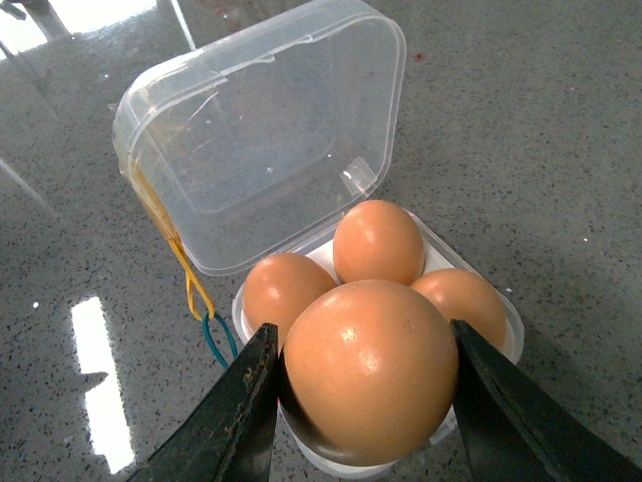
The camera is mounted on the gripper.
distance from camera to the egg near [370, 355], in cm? It's about 8.0 centimetres away.
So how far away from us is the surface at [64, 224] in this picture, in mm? It's about 283 millimetres away.
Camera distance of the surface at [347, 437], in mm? It's 80 millimetres away.
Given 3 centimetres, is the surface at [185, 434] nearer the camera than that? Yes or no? No
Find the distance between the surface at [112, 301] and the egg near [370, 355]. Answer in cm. Around 20.6 centimetres, point to point.
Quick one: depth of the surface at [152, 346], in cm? Depth: 21.5 centimetres.
